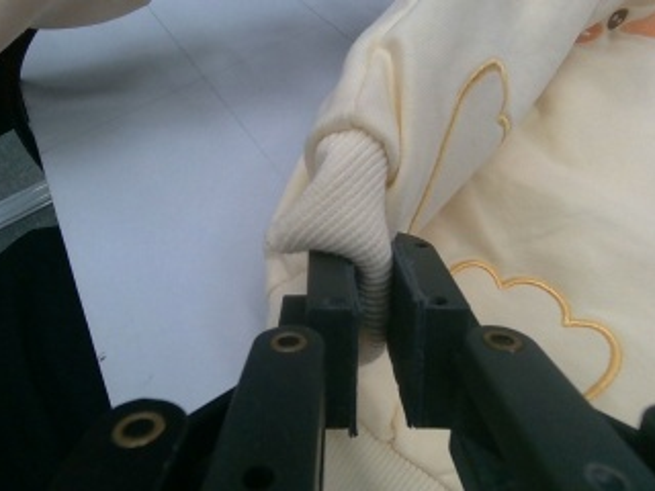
Give an estimate of the distance between the ribbed cuff at (344, 193) and the point at (46, 383).
About 9.8 inches
camera to the ribbed cuff at (344, 193) distance pls
About 3.6 inches
Does the point at (443, 359) or the point at (217, 35) sit farther from the camera?
The point at (217, 35)
